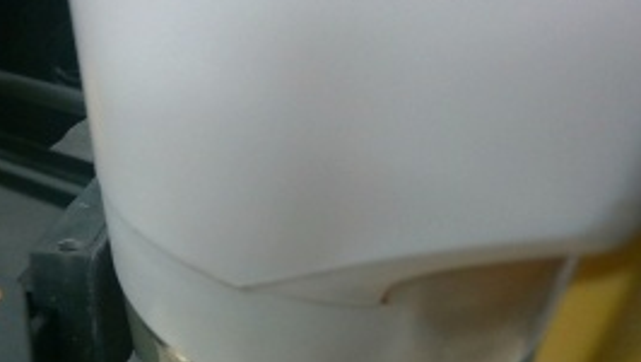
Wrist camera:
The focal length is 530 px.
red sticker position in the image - not visible
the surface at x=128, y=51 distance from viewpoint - 49 mm
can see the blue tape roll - nope
